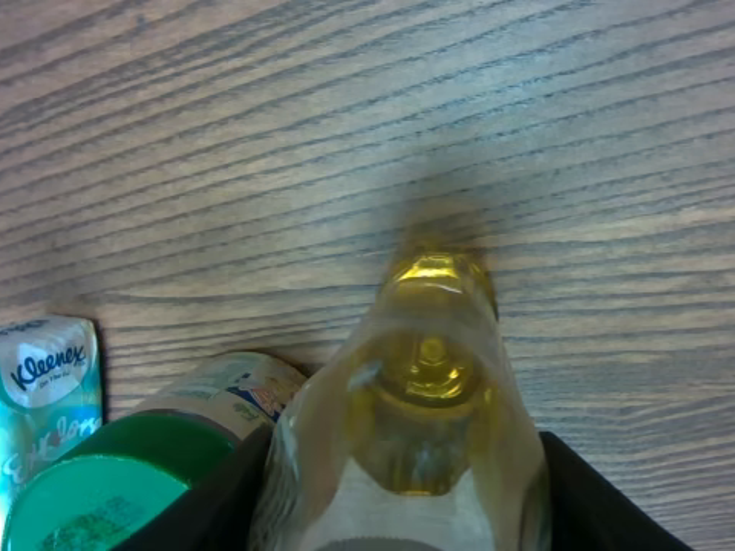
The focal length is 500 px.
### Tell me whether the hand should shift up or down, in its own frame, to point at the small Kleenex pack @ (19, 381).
down

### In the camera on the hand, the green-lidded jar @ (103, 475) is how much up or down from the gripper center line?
down by 1.0 inches

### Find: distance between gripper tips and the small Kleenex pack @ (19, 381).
6.1 inches

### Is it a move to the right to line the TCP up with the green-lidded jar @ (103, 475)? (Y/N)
N

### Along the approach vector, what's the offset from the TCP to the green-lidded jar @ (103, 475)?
0.7 inches

